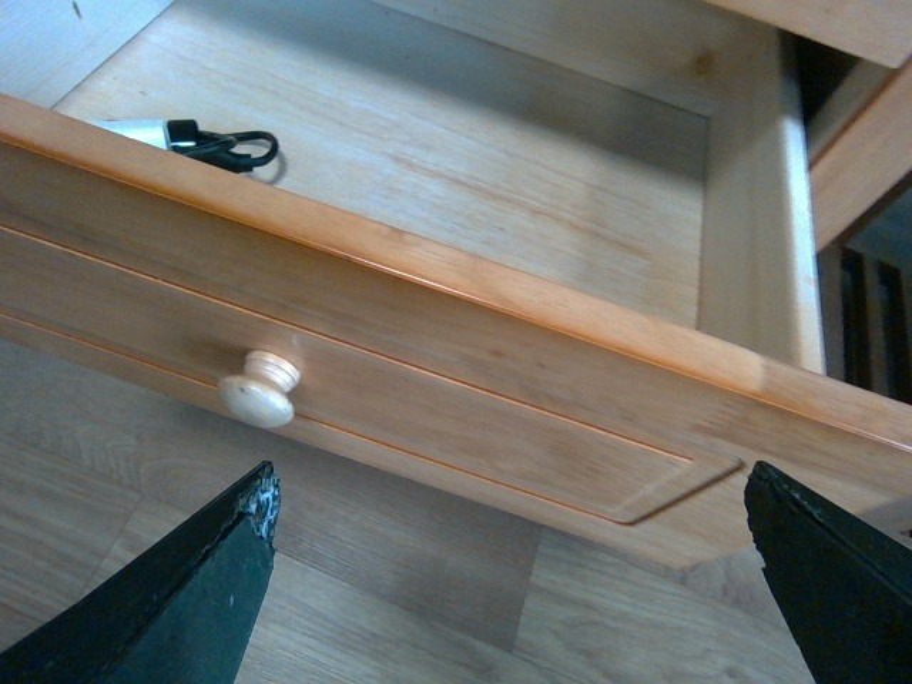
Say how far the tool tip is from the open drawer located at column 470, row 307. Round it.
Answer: About 5 cm.
